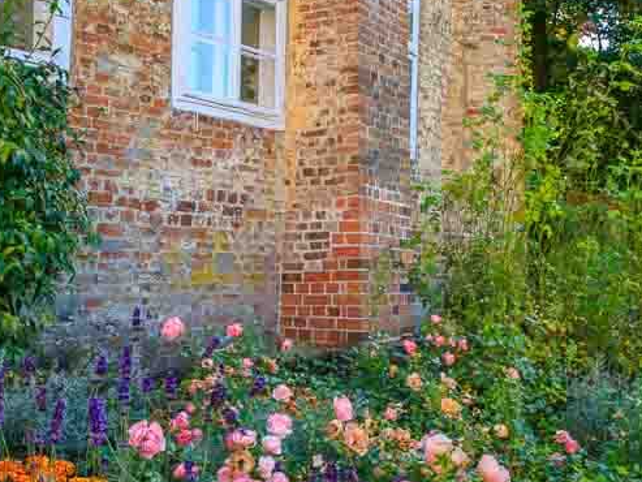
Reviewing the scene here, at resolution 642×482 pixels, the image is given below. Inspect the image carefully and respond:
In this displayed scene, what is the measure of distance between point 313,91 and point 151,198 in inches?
73.9

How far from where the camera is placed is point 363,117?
7118 millimetres

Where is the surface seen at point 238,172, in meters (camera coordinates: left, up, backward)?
(0.68, 0.57, -7.06)

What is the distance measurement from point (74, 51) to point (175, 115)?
0.95 metres

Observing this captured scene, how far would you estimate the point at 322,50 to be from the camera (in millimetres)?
7328

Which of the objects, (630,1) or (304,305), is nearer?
(304,305)

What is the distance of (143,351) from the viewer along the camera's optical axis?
611 cm

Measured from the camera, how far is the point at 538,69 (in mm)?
18040

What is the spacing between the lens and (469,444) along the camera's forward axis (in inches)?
124

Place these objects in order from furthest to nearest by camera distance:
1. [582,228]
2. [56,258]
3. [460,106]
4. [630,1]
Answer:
[630,1] > [460,106] > [582,228] > [56,258]

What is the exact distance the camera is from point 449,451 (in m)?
2.10

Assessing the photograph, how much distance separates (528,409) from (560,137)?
3.21 meters

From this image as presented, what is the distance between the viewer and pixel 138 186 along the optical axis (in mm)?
6187

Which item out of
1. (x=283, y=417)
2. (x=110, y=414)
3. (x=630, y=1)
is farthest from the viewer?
(x=630, y=1)

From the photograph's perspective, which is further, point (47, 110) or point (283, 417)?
point (47, 110)

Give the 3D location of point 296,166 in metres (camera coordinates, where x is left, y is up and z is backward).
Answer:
(0.21, 0.66, -7.41)

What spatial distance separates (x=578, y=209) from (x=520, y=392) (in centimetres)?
310

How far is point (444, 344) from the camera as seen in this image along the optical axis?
5.11 meters

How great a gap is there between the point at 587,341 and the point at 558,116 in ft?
6.47

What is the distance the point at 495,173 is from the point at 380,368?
2.23m

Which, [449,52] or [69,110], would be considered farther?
[449,52]

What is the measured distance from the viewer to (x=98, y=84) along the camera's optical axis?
5948 millimetres

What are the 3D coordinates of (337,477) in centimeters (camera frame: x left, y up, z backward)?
(-5, -71, -246)
